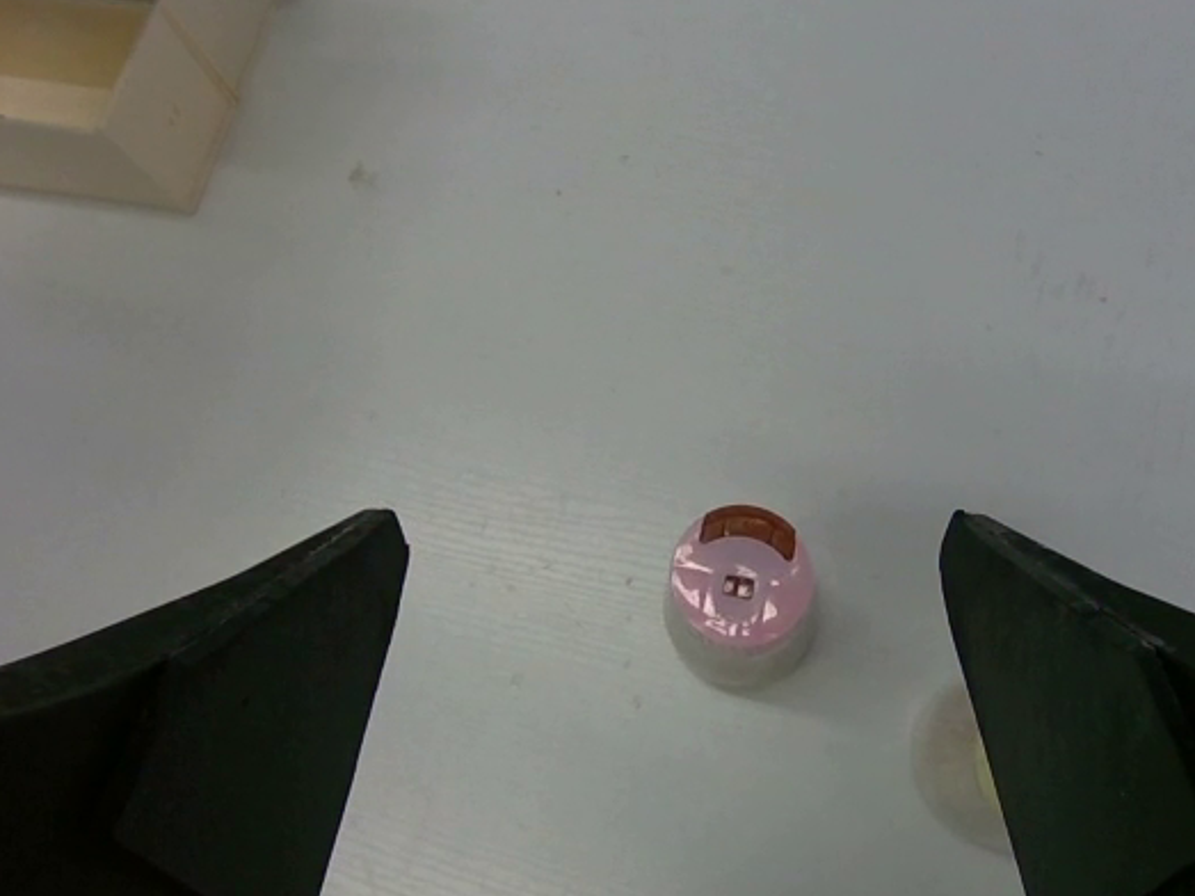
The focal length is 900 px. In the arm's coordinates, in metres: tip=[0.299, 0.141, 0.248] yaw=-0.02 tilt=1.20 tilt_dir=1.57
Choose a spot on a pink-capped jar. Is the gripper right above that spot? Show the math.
Pink-capped jar: pixel (743, 584)
Spot straight below the gripper: (700, 625)
Gap right in the image: about 0.014 m
Gap up in the image: about 0.012 m
Image right, in the arm's axes = (cos(yaw), sin(yaw)) = (cos(-0.02), sin(-0.02)) = (1.000, -0.020)
Image up, in the arm's axes = (-sin(yaw), cos(yaw)) = (0.020, 1.000)
Move = gap right * image right + gap up * image up = 0.014 * (1.000, -0.020) + 0.012 * (0.020, 1.000) = (0.014, 0.012) m
Target = tip + move = (0.299, 0.141) + (0.014, 0.012) = (0.313, 0.153) m
Length of the move = sqrt(0.014^2 + 0.012^2) = 0.018 m
Lined up (within 0.02 m)? 0.018 < 0.02, so yes
